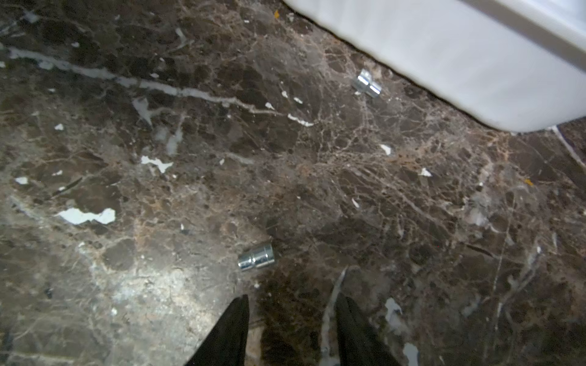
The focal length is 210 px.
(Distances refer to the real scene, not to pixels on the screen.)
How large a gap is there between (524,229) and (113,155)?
0.820ft

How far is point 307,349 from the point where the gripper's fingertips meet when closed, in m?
0.03

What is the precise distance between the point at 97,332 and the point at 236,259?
0.07 metres

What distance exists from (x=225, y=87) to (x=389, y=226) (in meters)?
0.13

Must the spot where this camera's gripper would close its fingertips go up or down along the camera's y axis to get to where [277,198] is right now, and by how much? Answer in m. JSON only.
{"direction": "up", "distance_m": 0.044}

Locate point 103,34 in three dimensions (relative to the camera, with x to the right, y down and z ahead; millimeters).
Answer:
(-122, -93, 134)

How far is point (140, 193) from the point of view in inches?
4.60

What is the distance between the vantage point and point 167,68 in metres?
0.13

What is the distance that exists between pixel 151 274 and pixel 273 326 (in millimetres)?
70

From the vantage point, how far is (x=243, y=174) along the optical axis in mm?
122

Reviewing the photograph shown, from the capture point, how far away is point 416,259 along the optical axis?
11.9cm

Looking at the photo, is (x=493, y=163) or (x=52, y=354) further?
(x=493, y=163)

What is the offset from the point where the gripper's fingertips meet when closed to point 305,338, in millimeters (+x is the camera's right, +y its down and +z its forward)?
(8, 23, 13)

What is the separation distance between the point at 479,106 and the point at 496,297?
104 millimetres

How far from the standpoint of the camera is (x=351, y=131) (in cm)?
13.1

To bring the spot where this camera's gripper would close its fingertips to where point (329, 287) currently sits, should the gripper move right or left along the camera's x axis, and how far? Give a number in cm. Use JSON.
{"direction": "right", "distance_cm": 2.1}

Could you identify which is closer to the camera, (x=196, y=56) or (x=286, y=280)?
(x=286, y=280)

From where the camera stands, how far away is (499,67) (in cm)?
9.7

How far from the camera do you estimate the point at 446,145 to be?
13.3cm

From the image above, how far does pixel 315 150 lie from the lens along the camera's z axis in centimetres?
12.7

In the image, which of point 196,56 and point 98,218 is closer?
point 98,218

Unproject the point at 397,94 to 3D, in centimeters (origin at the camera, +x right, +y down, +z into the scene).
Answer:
(7.2, -5.8, 13.7)

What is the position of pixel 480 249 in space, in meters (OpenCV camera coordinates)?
(0.114, 0.035, 0.122)

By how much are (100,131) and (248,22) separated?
11.4 centimetres

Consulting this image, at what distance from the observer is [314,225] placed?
119 millimetres
